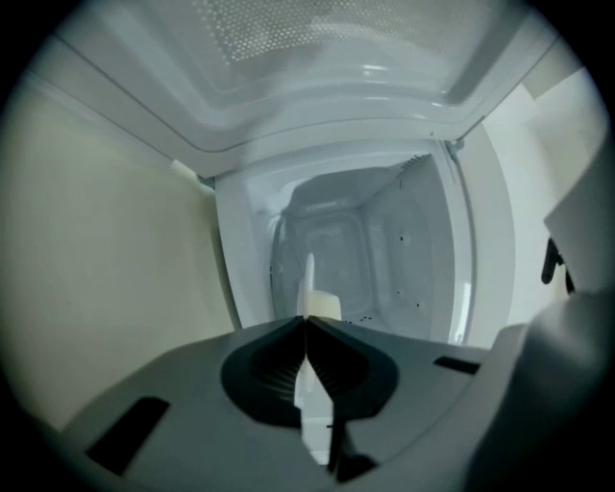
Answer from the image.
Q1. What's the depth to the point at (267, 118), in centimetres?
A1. 6.5

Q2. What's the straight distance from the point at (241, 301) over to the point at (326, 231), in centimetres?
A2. 26.5

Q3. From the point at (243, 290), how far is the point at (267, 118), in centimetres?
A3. 12.5

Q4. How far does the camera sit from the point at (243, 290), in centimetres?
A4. 11.4

